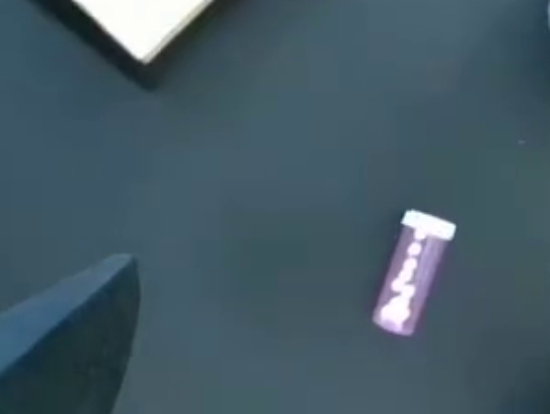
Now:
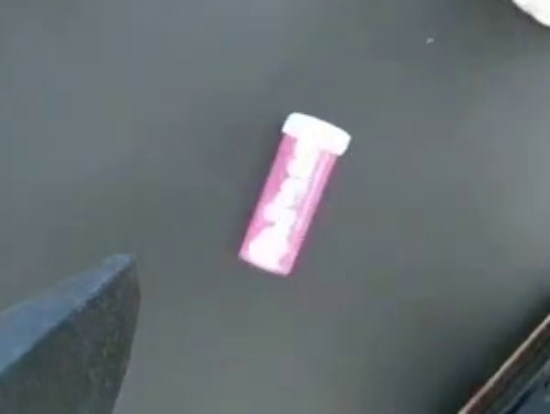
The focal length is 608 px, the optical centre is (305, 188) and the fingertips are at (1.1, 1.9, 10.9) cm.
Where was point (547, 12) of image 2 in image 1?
out of view
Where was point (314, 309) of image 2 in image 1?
[433, 363]
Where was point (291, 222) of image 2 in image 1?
[411, 294]
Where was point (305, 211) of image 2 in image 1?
[422, 285]
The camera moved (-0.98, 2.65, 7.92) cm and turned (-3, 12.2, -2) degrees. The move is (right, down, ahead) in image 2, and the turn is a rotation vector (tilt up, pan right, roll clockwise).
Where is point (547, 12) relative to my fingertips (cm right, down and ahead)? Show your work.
Match in image 1: out of view, so can't triangulate
Depth by eye: about 28.6 cm
Right of the camera: about 11.5 cm
Down from the camera: about -8.4 cm
From the fingertips = (right, down, depth) - fingertips = (11.5, -8.4, 28.6) - (1.1, 1.9, 10.9) = (10.4, -10.3, 17.7) cm
If I closed now, would that point be between the fingertips? no
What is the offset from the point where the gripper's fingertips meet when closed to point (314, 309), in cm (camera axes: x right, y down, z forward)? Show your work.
Match in image 1: (433, 363)
Lens distortion: small
Without the rotation = (433, 363) rotated by (3, -12.2, 2) degrees = (295, 328)
Disparity in x = 295 - 314 = -19 px
Pixels from centre = 295 - 305 = -10 px
Depth = (focal length * move right - pixels from centre * move ahead) / disparity = (608 * (-0.98) - (-10) * 7.92) / (-19) = (-595.84 - (-79.2)) / (-19) = -516.64 / (-19) = 27.2 cm
Right of the camera = (x - centre x) * depth / focal length = (314 - 305) * 27.2 / 608 = 0.4 cm
Down from the camera = (y - centre y) * depth / focal length = (309 - 188) * 27.2 / 608 = 5.4 cm
From the fingertips = (right, down, depth) - fingertips = (0.4, 5.4, 27.2) - (1.1, 1.9, 10.9) = (-0.7, 3.5, 16.3) cm
If I closed now, would that point be between the fingertips? no
